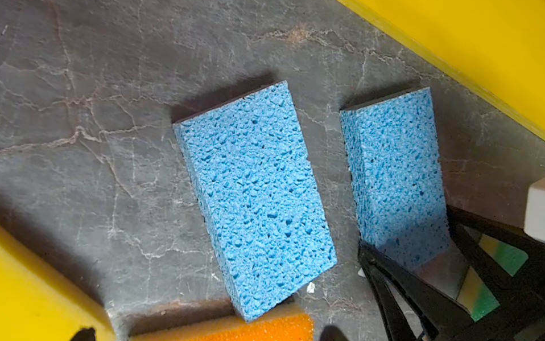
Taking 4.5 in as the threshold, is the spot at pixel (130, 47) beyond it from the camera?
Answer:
Yep
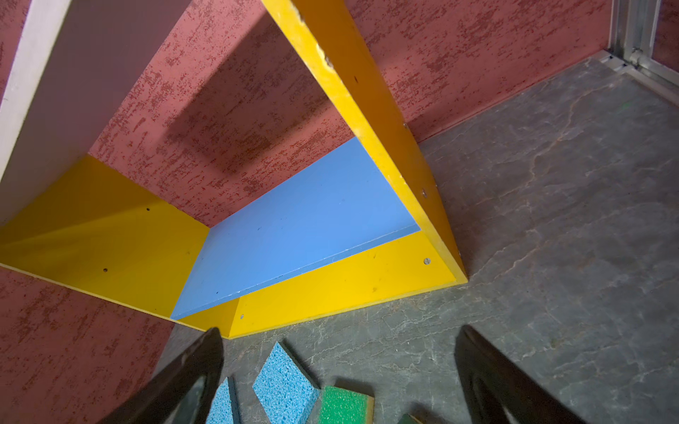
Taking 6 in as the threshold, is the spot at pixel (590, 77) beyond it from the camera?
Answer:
Yep
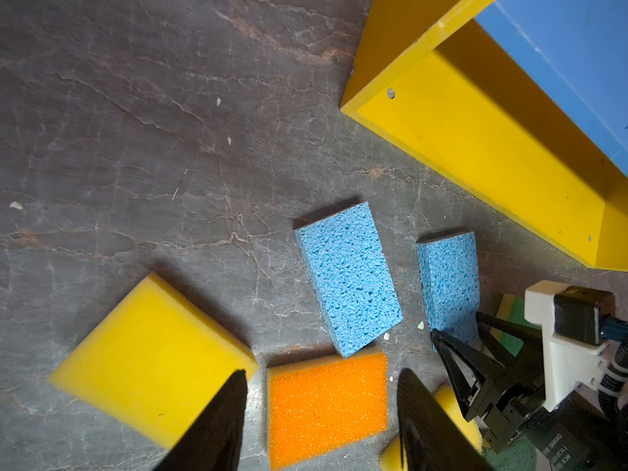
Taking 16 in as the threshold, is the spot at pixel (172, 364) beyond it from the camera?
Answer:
Nope
